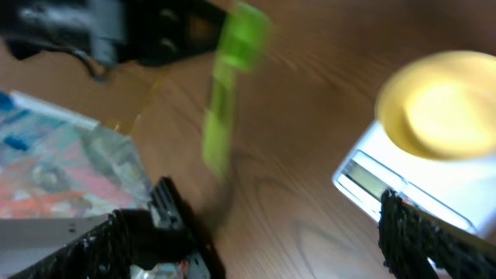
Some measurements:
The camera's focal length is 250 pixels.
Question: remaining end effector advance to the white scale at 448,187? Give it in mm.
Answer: 155

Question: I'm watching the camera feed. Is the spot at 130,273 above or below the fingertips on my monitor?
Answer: below

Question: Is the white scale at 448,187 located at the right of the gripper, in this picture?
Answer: yes

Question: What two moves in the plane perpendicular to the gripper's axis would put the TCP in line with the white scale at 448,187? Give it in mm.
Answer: right: 221 / down: 90

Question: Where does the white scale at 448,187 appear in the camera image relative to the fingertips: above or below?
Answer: above

